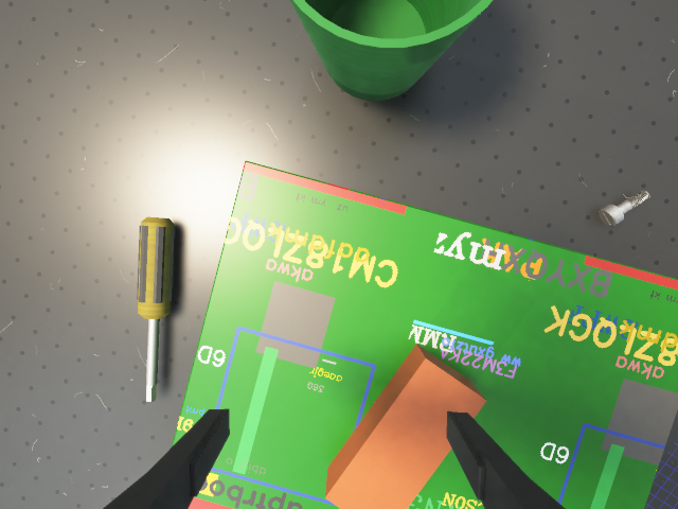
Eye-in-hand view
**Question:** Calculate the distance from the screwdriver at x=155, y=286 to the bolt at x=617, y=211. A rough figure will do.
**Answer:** 260 millimetres

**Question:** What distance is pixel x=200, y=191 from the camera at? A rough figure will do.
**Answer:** 226 millimetres

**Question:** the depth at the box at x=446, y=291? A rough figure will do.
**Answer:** 183 millimetres

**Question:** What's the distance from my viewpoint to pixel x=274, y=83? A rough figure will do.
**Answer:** 222 millimetres

